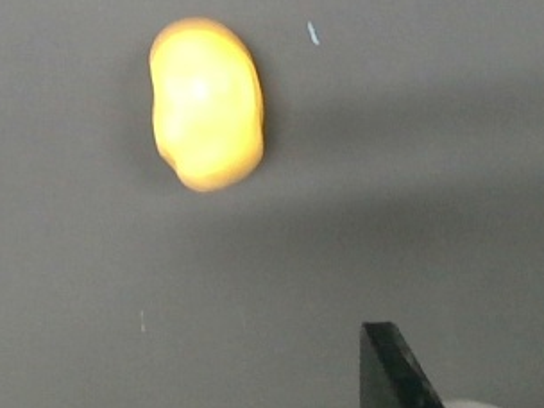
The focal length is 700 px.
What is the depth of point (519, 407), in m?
0.47
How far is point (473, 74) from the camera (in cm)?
42.8
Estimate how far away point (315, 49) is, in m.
0.43
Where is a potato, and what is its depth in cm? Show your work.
Position in the image: (206, 106)
Endpoints: (203, 19), (212, 191)
Size in pixels = sqrt((212 - 203)**2 + (191 - 19)**2) = 172 px
Physical size ~ 10.3 cm
Distance = focal length * physical size / size in pixels = 700 * 10.3 / 172 = 41.9 cm
